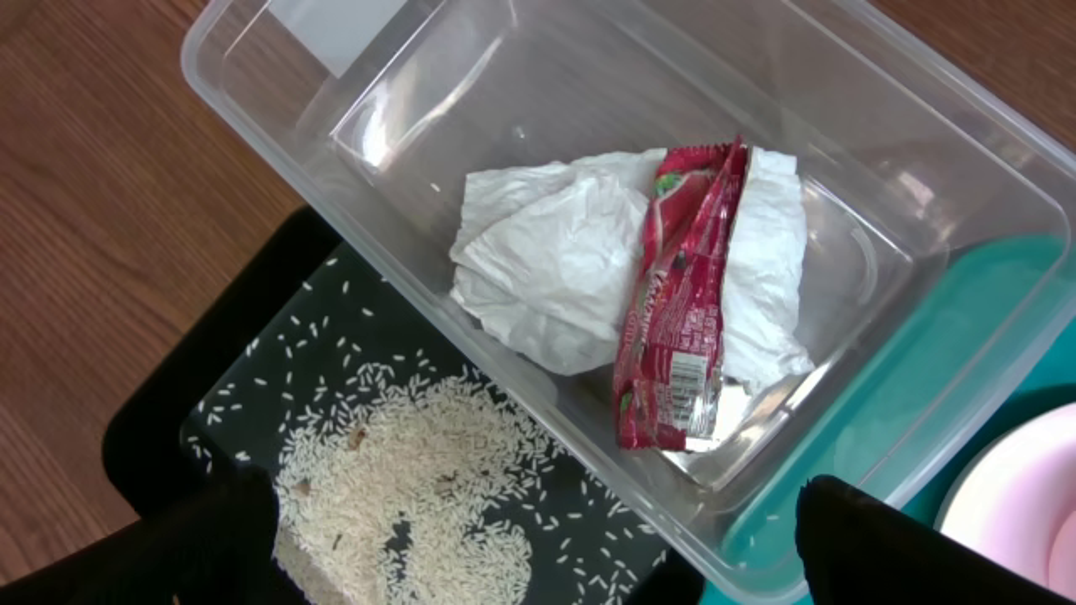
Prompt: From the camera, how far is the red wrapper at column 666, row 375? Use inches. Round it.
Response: Estimated at 9 in.

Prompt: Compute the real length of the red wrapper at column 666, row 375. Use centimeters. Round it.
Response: I'd put the red wrapper at column 666, row 375 at 13 cm.

